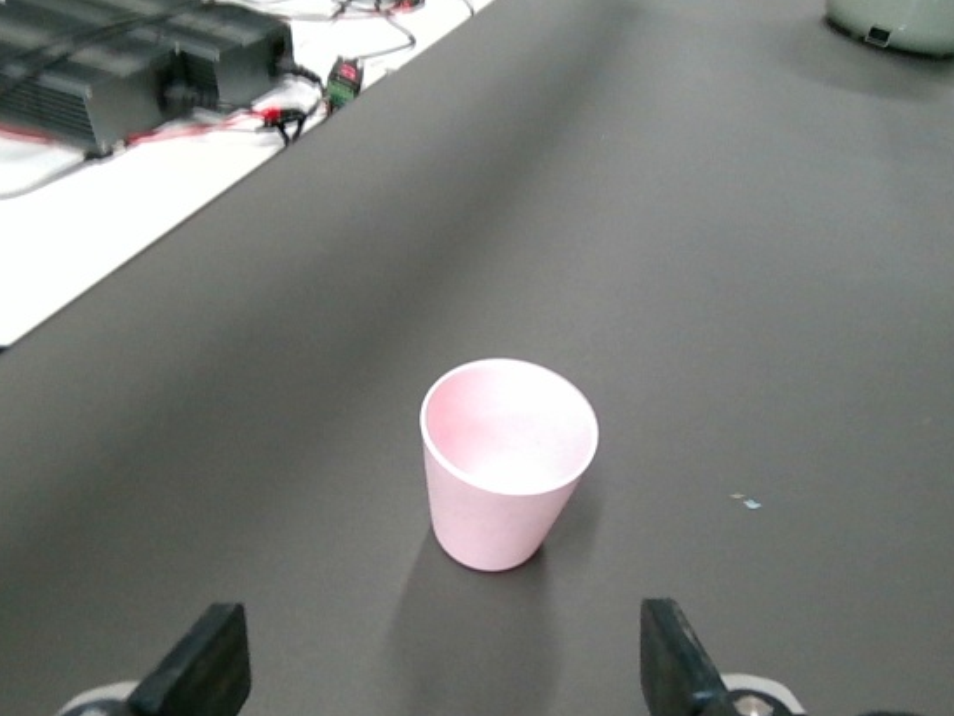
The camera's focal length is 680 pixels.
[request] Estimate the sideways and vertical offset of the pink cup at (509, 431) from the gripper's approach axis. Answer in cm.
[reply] right 2.0; up 2.7
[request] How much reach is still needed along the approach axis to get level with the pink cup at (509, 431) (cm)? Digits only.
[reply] 17.3
